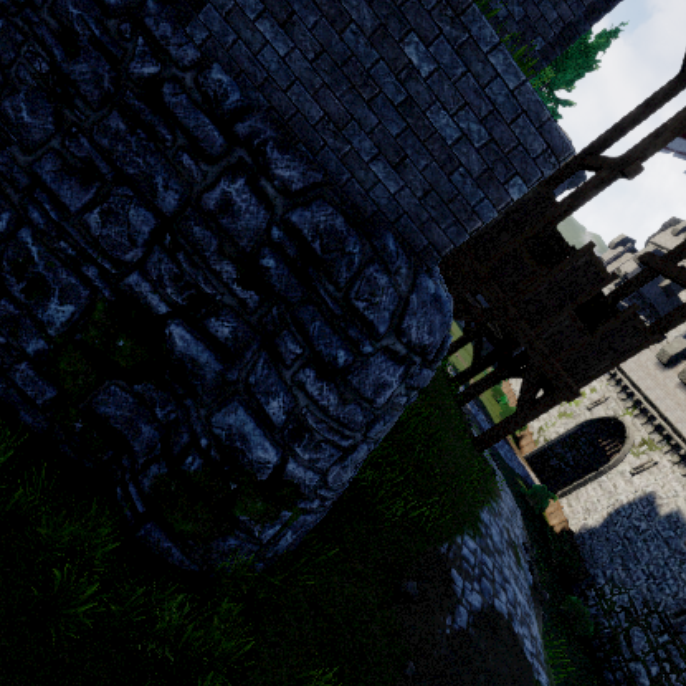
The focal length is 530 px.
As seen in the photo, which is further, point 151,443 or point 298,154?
point 151,443

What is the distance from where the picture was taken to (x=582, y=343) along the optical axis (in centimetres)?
1277

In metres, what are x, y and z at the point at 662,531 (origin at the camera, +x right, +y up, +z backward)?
(14.93, -8.85, -24.51)

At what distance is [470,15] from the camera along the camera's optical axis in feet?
16.7

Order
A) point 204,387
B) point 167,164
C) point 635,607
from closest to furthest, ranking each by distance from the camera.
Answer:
point 167,164, point 204,387, point 635,607

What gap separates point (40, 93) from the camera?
18.0 feet

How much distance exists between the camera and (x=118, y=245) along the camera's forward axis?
19.0 ft

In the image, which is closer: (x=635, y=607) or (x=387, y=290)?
(x=387, y=290)

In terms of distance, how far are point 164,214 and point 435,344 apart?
329cm

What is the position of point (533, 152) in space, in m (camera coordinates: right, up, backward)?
(1.93, 1.93, -5.45)

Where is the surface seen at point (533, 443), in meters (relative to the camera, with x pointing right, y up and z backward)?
(13.05, -6.96, -36.17)

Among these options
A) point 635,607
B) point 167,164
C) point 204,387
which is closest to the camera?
point 167,164

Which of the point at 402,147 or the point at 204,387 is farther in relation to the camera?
the point at 204,387

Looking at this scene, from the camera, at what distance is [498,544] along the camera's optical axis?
36.1 feet

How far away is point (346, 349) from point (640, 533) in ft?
84.8

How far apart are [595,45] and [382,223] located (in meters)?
32.1

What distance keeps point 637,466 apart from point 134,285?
97.7ft

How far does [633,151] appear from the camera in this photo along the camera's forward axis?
11216 mm

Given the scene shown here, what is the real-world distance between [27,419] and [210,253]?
2918mm

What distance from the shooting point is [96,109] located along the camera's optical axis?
5527mm

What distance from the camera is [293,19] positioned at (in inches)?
207

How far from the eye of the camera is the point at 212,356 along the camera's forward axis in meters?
6.02

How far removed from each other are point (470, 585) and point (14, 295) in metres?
8.38
